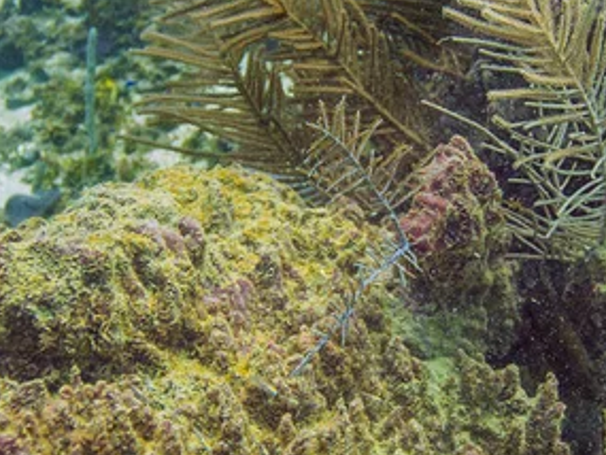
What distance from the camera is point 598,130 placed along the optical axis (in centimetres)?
222

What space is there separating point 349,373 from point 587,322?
109cm

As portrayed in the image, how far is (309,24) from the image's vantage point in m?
3.20

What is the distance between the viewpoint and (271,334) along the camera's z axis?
217 cm

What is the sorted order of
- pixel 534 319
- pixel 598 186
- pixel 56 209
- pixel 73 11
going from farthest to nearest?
pixel 73 11, pixel 56 209, pixel 534 319, pixel 598 186

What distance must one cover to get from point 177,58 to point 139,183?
90 cm

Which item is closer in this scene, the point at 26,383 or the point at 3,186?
the point at 26,383

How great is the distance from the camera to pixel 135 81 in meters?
7.12

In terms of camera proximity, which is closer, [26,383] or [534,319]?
[26,383]

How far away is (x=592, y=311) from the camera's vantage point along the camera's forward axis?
8.73 feet

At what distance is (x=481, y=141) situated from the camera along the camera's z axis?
297cm

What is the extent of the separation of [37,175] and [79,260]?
16.5 feet

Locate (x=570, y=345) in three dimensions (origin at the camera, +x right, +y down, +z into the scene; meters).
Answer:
(1.07, 0.47, 2.76)

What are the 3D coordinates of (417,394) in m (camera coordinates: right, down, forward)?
(0.39, 0.55, 2.38)

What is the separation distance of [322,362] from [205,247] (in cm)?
48

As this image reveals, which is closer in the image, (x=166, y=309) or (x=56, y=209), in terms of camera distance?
(x=166, y=309)

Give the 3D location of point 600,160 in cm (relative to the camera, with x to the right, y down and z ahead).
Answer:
(100, -22, 227)

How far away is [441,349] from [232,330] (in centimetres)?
87

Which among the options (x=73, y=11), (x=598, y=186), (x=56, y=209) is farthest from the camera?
(x=73, y=11)

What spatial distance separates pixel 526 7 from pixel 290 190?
47.4 inches

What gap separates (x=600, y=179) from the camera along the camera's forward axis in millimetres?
2321

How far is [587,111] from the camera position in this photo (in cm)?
221

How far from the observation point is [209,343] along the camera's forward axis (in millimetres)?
1990
